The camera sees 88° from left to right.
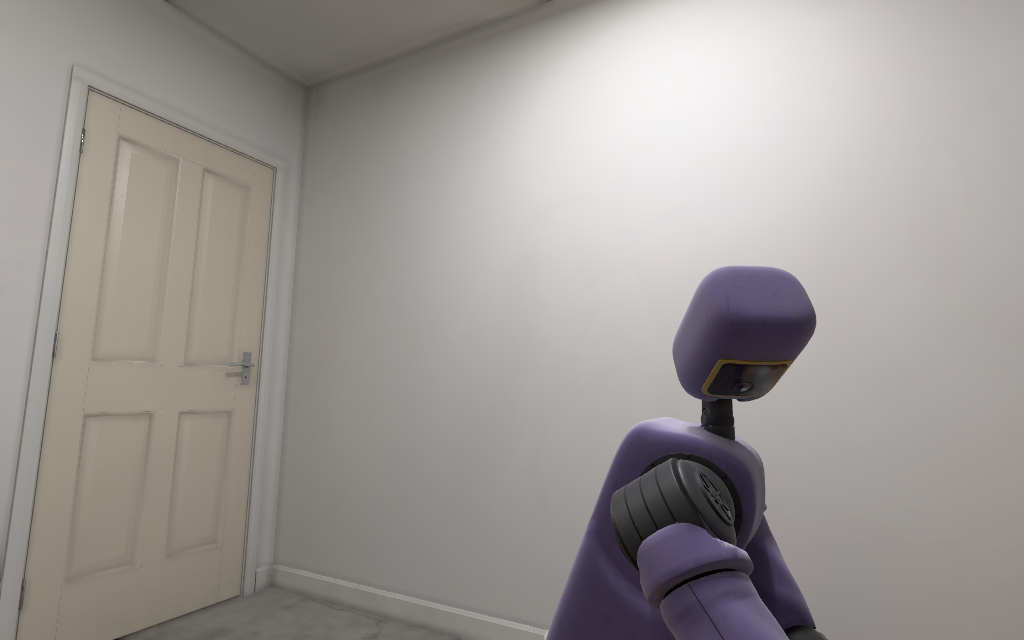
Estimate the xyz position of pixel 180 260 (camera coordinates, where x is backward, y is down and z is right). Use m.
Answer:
(-2.188, -0.247, -1.376)

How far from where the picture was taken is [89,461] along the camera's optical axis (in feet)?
6.158

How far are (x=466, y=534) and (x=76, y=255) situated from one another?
1733 mm

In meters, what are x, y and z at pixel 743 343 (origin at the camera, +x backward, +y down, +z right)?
(-0.522, 0.023, 0.229)

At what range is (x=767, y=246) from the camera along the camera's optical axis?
165.2cm

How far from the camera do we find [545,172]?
2.063 metres

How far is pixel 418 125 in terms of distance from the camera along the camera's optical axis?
7.905 feet

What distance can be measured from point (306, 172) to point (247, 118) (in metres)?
0.357

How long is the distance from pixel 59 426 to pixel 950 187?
2868 millimetres

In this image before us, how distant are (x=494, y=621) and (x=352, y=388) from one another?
113.2 cm

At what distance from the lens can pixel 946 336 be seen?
1.415m

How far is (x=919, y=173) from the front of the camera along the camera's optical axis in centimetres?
149.0

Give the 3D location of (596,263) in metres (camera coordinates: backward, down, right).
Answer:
(-1.914, -0.205, 0.307)

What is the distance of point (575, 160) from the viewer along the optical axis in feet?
6.588

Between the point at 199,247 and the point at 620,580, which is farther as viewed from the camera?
the point at 199,247

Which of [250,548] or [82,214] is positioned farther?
[250,548]

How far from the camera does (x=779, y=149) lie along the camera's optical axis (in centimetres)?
167.1

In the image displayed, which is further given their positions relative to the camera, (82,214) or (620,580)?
(82,214)

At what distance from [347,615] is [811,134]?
245.4 cm

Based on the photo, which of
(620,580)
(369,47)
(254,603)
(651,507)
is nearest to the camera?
(651,507)

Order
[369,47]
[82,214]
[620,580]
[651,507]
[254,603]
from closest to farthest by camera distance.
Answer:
[651,507]
[620,580]
[82,214]
[254,603]
[369,47]

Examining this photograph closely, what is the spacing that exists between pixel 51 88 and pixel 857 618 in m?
3.028

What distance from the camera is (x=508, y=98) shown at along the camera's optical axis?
7.190ft
